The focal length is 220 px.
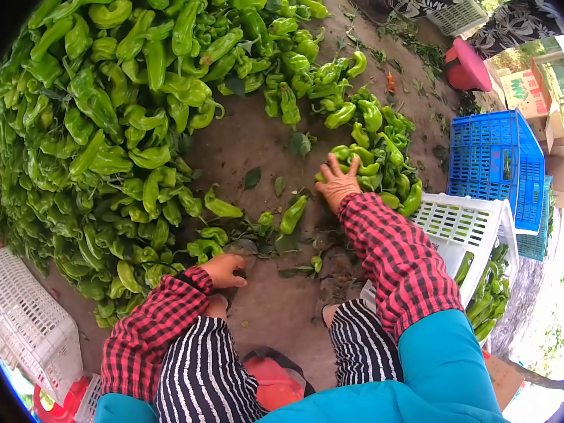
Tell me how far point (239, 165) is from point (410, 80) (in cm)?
65.0

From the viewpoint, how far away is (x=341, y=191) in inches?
17.62

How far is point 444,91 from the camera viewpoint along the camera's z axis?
59.4cm

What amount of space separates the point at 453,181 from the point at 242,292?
82.7 cm

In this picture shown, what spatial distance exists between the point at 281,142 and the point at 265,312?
46.5 centimetres

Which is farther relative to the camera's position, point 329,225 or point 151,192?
point 329,225

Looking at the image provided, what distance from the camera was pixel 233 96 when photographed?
0.46 m

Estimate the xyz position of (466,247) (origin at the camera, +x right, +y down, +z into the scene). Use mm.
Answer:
(414, 80, 351)

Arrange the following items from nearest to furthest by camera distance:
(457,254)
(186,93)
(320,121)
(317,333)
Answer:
(186,93) → (457,254) → (320,121) → (317,333)

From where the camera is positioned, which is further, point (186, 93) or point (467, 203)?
point (467, 203)

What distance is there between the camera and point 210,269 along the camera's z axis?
0.36 metres

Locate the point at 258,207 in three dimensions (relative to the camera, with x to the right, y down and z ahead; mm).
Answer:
(-59, -9, 547)

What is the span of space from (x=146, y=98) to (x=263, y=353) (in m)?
0.77

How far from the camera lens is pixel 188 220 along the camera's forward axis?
1.683ft

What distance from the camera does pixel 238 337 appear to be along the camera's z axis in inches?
22.69

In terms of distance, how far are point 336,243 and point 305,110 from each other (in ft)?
1.19

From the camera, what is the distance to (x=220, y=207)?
19.31 inches

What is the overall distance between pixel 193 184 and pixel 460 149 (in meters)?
0.92

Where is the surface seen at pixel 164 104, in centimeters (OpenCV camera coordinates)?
(-24.5, -21.9, 35.9)

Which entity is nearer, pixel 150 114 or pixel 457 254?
pixel 150 114

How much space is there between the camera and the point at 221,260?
1.310ft

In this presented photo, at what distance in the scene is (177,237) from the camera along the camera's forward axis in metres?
0.51

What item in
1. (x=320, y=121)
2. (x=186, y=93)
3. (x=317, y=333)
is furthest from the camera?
(x=317, y=333)
